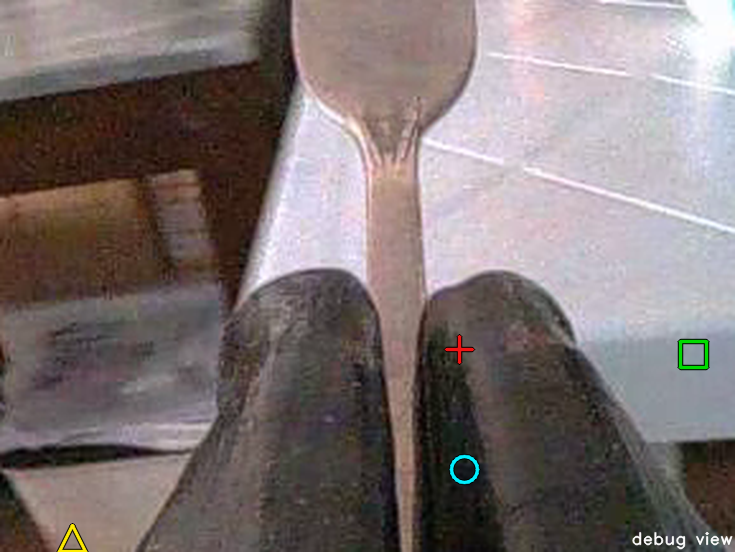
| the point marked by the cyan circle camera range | 2.8 in |
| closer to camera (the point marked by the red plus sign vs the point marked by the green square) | the point marked by the red plus sign |
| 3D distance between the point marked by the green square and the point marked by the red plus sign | 8.2 in |
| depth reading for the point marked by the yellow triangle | 45.7 in |
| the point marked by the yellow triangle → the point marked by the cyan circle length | 46.3 in |
